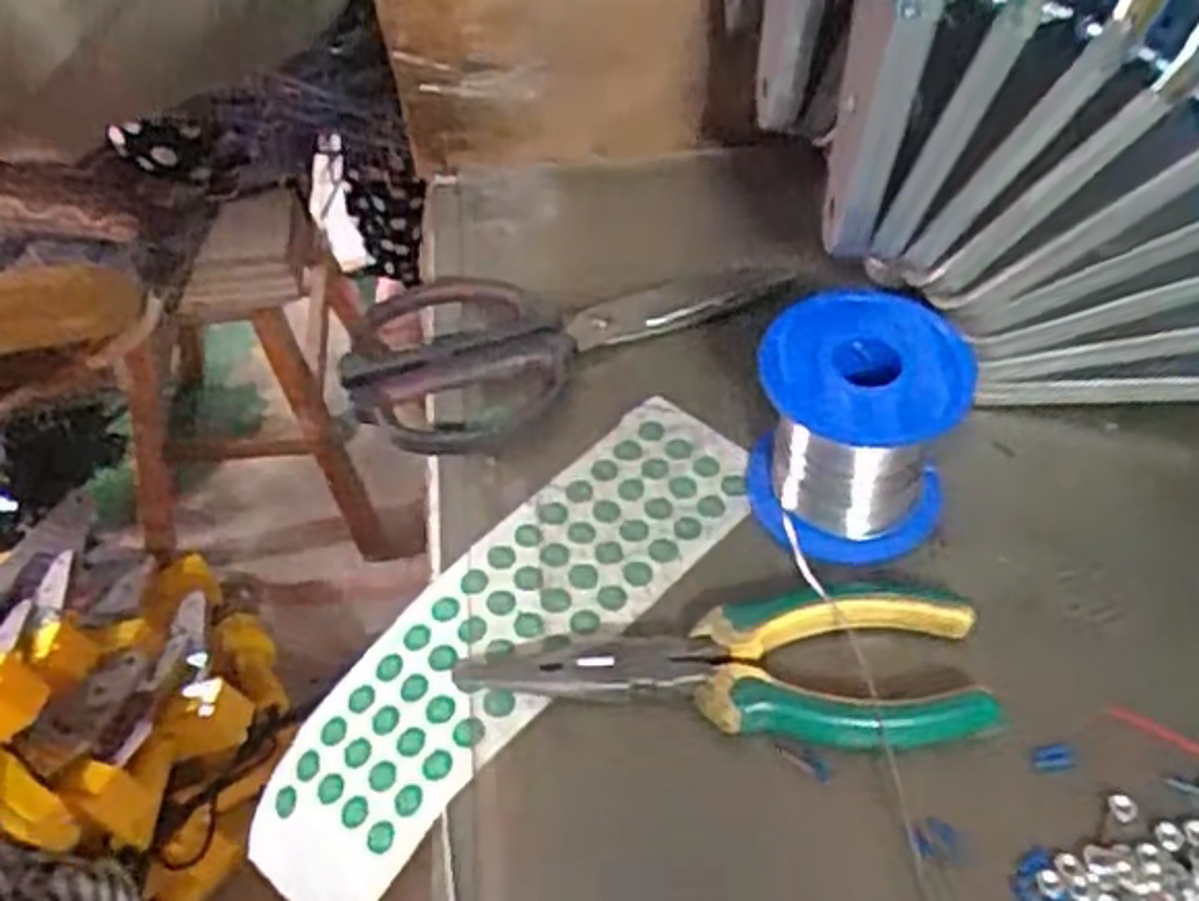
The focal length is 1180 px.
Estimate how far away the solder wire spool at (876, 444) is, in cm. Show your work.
Edges: (860, 288), (860, 565)
Real size parallel to the image plane ~ 9.0 cm
Size in the image = 565 - 288 = 277 px
Depth = focal length * real size / size in the image = 1180 * 9.0 / 277 = 38.3 cm
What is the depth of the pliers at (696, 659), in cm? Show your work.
Edges: (456, 663), (970, 631)
Real size parallel to the image plane ~ 15.5 cm
Size in the image = sqrt((970 - 456)**2 + (663 - 631)**2) = 515 px
Depth = focal length * real size / size in the image = 1180 * 15.5 / 515 = 35.5 cm
